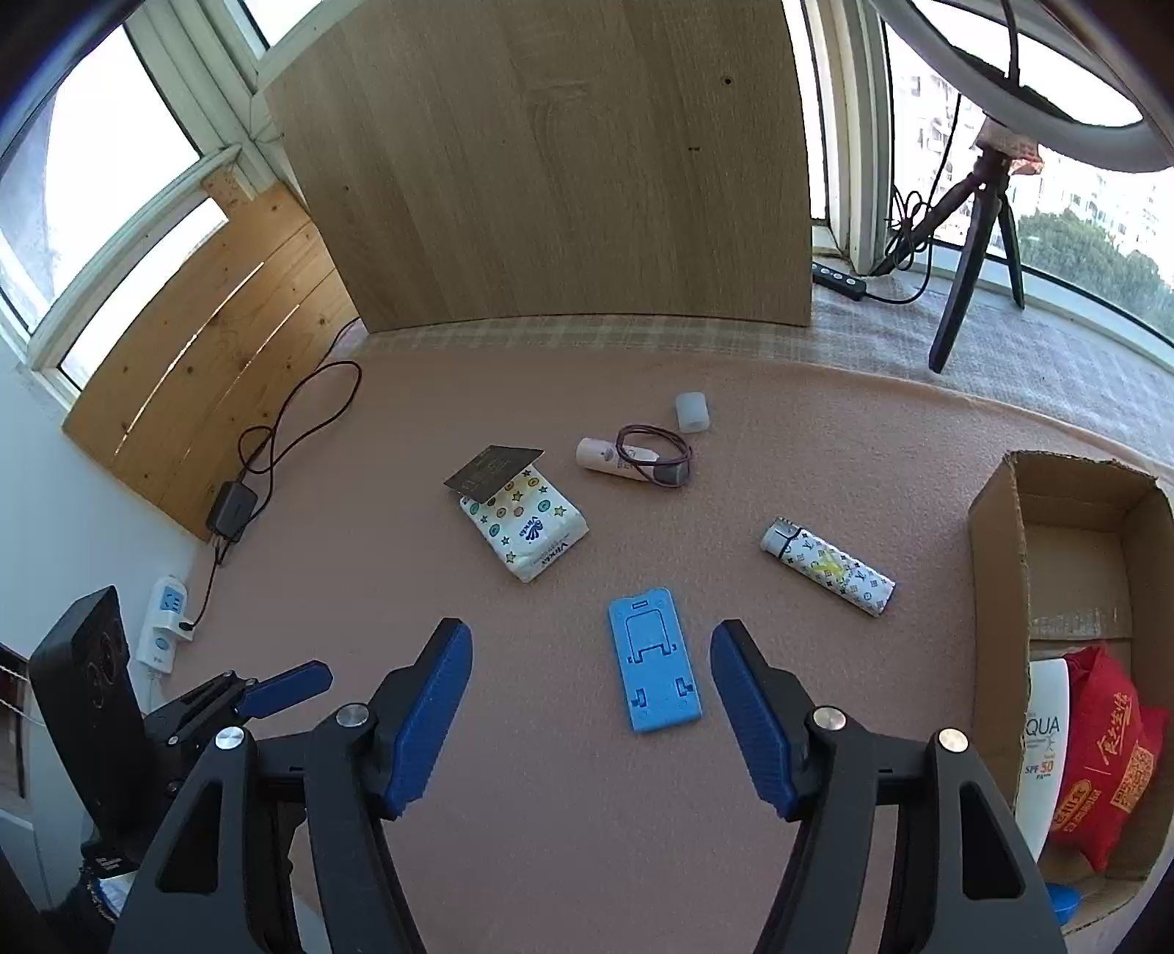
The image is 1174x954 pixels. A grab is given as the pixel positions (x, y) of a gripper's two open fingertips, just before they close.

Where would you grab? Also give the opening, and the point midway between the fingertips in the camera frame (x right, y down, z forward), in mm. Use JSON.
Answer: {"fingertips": [[590, 679], [721, 640]], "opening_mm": 76, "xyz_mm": [36, 83, 237]}

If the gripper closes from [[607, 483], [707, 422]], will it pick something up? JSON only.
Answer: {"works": false, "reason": "slips"}

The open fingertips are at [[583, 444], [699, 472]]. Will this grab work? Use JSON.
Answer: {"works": true}

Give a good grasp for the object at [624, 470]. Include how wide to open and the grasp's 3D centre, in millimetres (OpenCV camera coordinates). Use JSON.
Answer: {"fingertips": [[610, 432], [712, 474]], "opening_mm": 82, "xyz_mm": [47, -39, 300]}

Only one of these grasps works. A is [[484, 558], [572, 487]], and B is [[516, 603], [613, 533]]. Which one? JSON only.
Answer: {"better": "A", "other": "slips"}

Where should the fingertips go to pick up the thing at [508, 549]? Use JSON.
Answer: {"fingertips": [[462, 531], [550, 454]]}

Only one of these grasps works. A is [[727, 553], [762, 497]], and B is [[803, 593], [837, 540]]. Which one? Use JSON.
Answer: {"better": "B", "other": "misses"}

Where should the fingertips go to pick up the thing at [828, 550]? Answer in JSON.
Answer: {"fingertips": [[809, 602], [843, 540]]}

